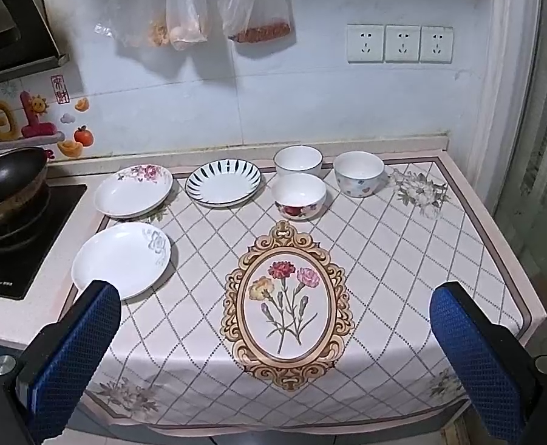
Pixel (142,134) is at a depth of 93cm.
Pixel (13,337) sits 58cm from the camera.
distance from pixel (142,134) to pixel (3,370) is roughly 94cm
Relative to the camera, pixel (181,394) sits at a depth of 61cm.
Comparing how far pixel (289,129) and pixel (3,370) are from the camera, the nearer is pixel (3,370).
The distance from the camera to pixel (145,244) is 75cm.
